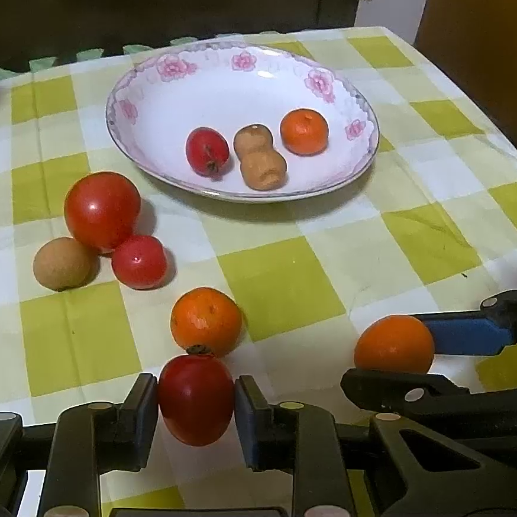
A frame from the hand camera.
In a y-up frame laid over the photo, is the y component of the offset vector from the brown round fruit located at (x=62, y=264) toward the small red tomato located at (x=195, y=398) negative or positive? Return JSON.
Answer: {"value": "negative"}
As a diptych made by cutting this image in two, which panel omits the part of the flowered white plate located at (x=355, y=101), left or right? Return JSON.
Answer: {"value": "left"}
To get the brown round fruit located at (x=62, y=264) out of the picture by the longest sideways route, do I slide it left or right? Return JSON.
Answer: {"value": "right"}
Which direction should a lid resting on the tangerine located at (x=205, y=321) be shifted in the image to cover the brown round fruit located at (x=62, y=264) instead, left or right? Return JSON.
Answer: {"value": "left"}
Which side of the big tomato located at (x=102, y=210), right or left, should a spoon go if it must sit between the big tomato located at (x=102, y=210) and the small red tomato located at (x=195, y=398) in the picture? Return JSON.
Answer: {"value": "right"}
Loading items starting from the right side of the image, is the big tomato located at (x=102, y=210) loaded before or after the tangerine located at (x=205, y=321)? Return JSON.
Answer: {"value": "after"}
